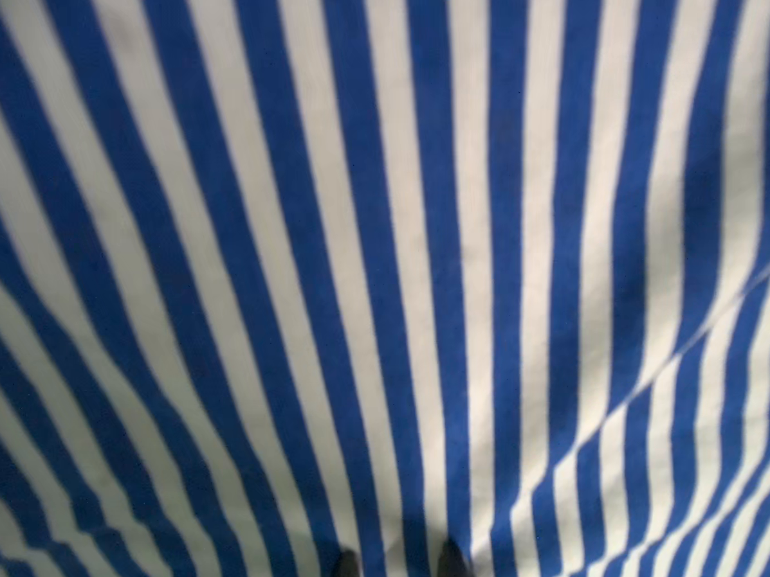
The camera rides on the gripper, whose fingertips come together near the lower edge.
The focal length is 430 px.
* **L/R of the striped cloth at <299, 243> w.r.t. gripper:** left
